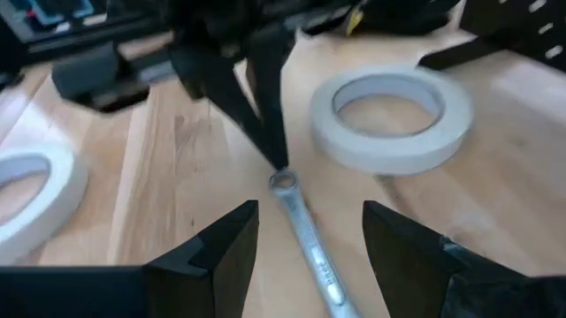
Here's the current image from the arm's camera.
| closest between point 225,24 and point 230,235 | point 230,235 |
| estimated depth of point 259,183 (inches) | 8.0 |
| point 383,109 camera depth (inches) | 9.4 |
